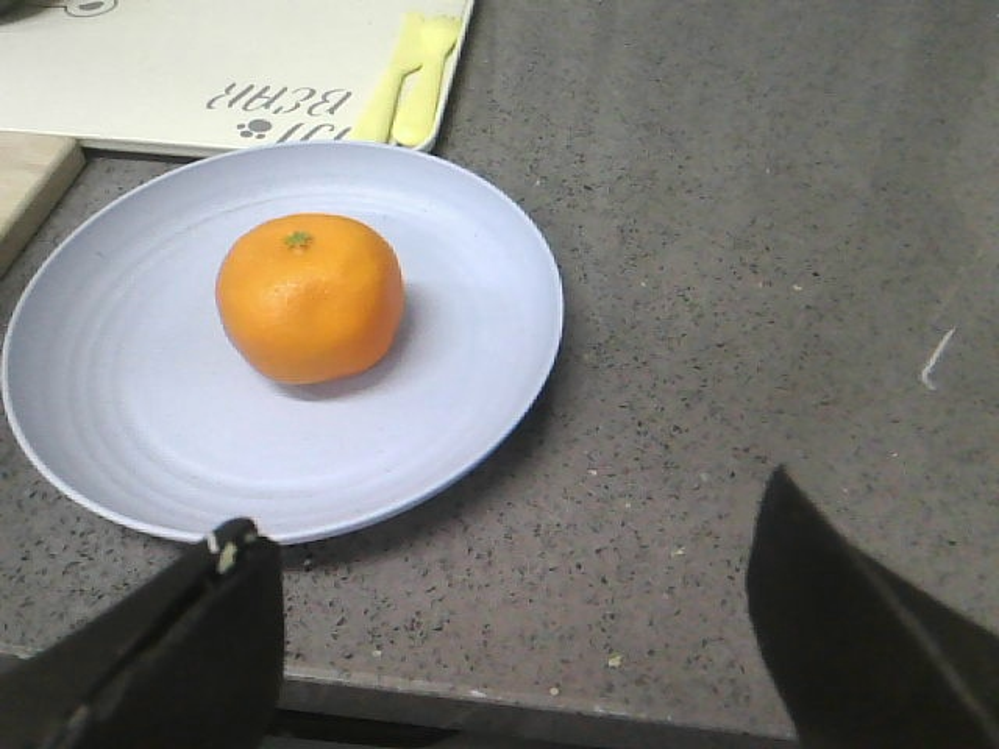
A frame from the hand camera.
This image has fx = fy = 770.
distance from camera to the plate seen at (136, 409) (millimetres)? The camera is separated from the plate seen at (136, 409) by 326 millimeters.
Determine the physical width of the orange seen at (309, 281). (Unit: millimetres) Side to side, the width of the orange seen at (309, 281) is about 74 millimeters.
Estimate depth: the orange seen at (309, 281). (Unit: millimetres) In camera coordinates, the orange seen at (309, 281) has a depth of 303 millimeters.
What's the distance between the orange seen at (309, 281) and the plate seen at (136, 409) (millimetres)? From the orange seen at (309, 281) to the plate seen at (136, 409) it is 96 millimeters.
